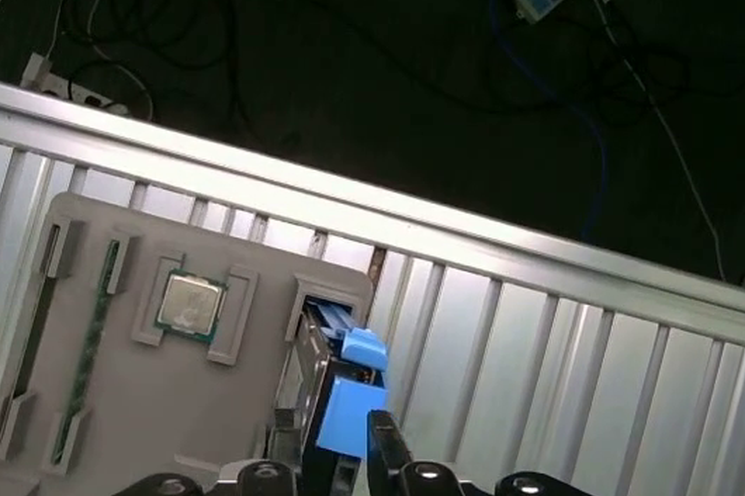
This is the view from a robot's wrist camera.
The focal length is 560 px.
how wide the processor chip is (cm)?
Approx. 3.4cm
How far is the processor chip from me, looking through this camera (cm)?
Approx. 33.5cm
